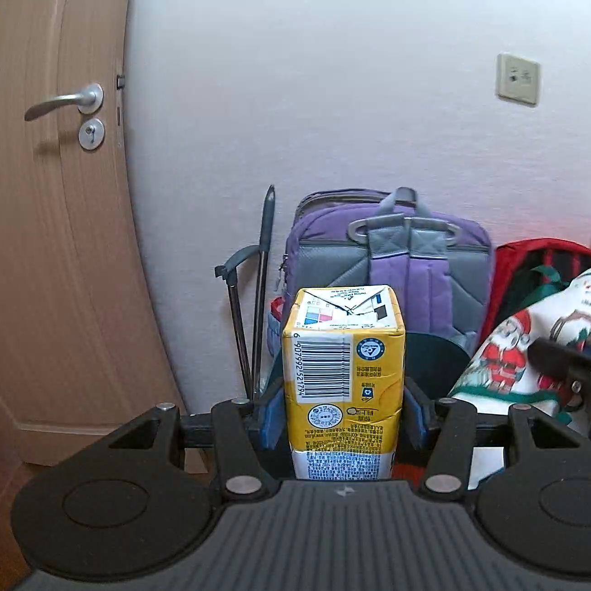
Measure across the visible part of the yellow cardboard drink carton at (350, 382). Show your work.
Actual size ≈ 3.9 cm
Opposite edges: (284, 383), (403, 382)
Size in the image = √((403 - 284)² + (383 - 382)²) = 119 px
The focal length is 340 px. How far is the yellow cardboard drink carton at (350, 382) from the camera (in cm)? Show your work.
Distance from the camera = focal length · actual size / size in the image = 340 · 3.9 / 119 = 11.1 cm
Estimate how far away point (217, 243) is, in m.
0.620
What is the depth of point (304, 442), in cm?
11.5
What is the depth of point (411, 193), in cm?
41.6
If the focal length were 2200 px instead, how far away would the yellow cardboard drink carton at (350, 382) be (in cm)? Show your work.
Distance from the camera = focal length · actual size / size in the image = 2200 · 3.9 / 119 = 72.1 cm
